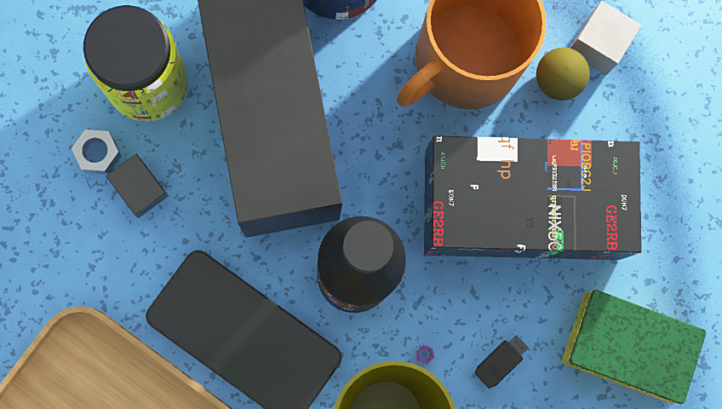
camera-to-block at pixel (605, 37) distance: 892 millimetres
the spot at pixel (348, 374) z-depth: 884 millimetres
the mug at pixel (474, 50) camera depth: 921 millimetres
